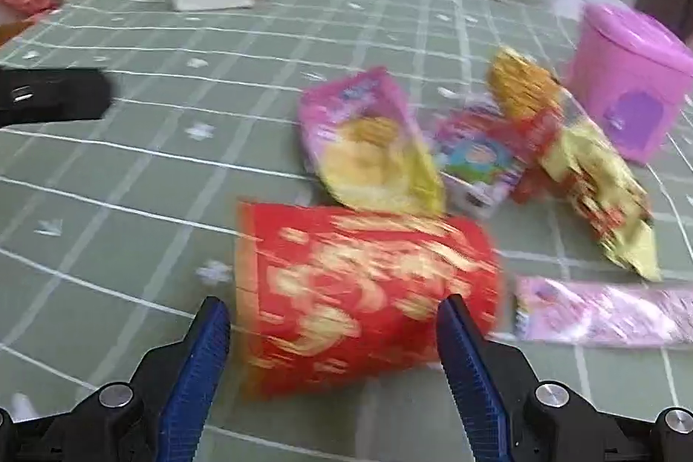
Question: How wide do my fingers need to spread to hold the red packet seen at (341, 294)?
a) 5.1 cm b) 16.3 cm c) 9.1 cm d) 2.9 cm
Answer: a) 5.1 cm

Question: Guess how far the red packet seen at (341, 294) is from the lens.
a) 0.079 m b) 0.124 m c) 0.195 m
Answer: b) 0.124 m

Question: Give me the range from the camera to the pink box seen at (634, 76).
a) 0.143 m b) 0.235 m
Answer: b) 0.235 m

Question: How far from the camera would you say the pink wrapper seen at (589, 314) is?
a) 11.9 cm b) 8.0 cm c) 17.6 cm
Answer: c) 17.6 cm

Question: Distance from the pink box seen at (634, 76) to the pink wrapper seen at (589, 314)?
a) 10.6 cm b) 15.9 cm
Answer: b) 15.9 cm

